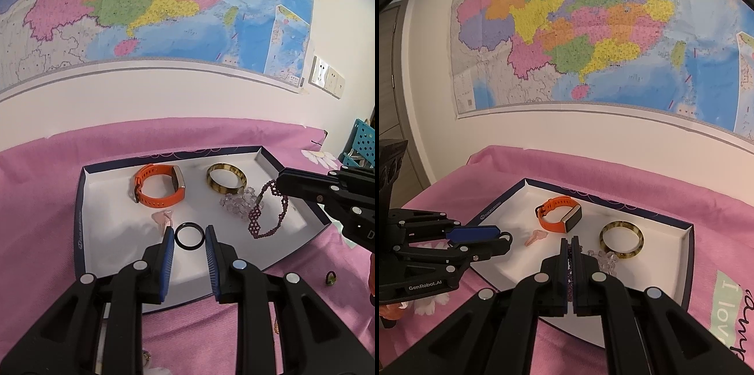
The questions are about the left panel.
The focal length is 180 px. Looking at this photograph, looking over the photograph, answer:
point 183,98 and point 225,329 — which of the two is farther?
point 183,98

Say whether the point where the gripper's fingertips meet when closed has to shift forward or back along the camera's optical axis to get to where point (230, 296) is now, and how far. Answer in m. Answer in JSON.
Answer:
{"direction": "back", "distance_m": 0.065}

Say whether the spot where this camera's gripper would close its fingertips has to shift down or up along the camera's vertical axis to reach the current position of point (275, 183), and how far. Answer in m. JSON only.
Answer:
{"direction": "up", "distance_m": 0.037}

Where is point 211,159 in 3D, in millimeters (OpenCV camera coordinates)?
(38, -44, 277)

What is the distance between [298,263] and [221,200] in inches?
5.19

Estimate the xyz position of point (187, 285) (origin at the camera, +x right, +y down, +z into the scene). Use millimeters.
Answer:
(0, 92, 149)

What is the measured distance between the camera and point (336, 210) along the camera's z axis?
0.282ft

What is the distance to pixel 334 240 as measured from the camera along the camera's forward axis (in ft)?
0.64

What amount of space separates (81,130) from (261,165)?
32.6cm

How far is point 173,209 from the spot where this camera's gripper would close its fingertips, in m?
0.08

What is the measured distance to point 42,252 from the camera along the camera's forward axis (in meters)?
0.14

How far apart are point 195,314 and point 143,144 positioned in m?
0.27

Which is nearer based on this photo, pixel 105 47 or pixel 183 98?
pixel 105 47

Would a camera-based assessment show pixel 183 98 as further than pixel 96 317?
Yes

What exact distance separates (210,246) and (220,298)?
0.04m

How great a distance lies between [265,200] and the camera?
24.2 cm

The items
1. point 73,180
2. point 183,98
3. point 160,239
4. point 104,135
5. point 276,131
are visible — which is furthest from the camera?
point 276,131

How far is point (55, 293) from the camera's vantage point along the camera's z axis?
0.373 ft

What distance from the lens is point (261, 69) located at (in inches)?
11.39

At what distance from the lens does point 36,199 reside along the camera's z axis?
7.37 inches

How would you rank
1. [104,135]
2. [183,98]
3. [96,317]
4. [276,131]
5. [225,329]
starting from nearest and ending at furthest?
[96,317] → [225,329] → [104,135] → [183,98] → [276,131]

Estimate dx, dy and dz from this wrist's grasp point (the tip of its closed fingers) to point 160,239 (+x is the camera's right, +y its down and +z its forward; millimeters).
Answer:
(-29, 21, 49)

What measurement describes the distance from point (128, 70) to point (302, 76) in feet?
1.37

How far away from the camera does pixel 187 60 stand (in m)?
0.24

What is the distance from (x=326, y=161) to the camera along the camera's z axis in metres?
0.38

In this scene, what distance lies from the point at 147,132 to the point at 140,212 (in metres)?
0.15

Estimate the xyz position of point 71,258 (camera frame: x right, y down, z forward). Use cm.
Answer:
(-12.2, 7.4, 14.7)
